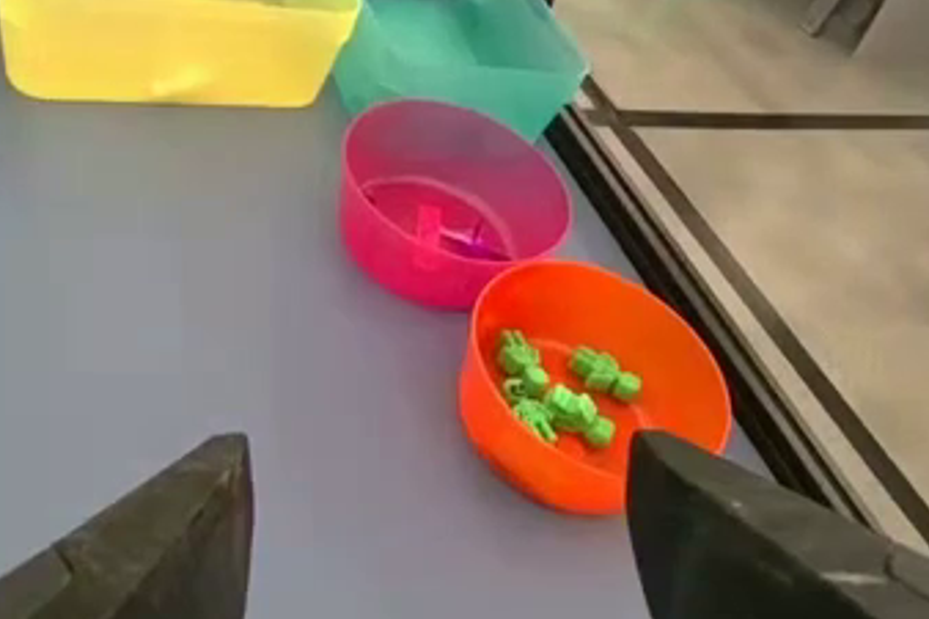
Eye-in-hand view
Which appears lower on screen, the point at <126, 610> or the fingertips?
the point at <126, 610>
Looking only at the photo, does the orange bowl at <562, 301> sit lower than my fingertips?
no
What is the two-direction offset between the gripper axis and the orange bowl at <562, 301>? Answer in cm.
right by 9 cm, then down by 8 cm
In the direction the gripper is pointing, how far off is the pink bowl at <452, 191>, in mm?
roughly 392 mm
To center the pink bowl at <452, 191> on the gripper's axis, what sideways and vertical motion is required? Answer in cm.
right by 4 cm, then down by 5 cm
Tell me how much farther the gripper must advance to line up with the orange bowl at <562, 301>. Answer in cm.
roughly 31 cm
